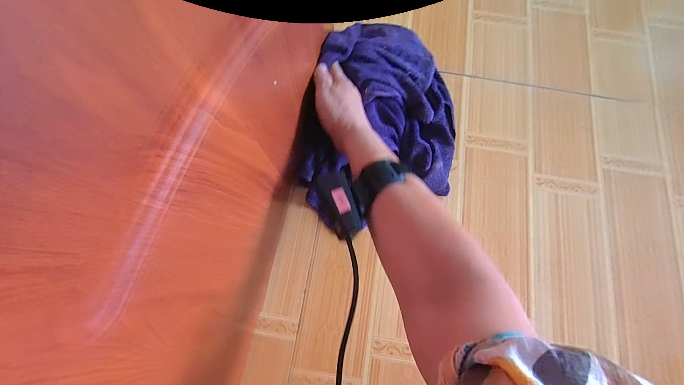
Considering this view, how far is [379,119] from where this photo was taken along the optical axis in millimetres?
420

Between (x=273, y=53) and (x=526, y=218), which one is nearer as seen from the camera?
(x=273, y=53)

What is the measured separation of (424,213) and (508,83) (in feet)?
1.157

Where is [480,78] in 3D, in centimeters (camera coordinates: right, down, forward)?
(22.7, -18.7, 48.5)

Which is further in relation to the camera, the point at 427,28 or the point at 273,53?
the point at 427,28

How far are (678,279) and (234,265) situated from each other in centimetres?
58.0

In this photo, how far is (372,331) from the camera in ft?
1.257

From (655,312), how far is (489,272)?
0.366m

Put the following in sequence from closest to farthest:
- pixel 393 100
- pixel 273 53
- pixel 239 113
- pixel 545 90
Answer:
pixel 239 113 → pixel 273 53 → pixel 393 100 → pixel 545 90

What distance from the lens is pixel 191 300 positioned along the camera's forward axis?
0.187 metres

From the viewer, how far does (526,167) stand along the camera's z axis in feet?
1.461

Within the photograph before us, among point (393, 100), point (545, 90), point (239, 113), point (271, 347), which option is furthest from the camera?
point (545, 90)

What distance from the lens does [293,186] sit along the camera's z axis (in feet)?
1.384

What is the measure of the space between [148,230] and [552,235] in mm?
486

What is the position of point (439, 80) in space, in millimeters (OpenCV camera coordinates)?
(151, -173, 456)

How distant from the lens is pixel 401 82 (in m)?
0.425

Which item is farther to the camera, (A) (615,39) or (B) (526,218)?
(A) (615,39)

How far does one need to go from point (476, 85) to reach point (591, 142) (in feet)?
0.632

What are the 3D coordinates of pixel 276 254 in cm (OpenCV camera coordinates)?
(-9.0, 8.5, 40.5)

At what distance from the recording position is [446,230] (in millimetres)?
249

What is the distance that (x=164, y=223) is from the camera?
14.3cm

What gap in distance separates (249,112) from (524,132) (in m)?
0.427

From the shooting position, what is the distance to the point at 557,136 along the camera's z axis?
0.456 meters
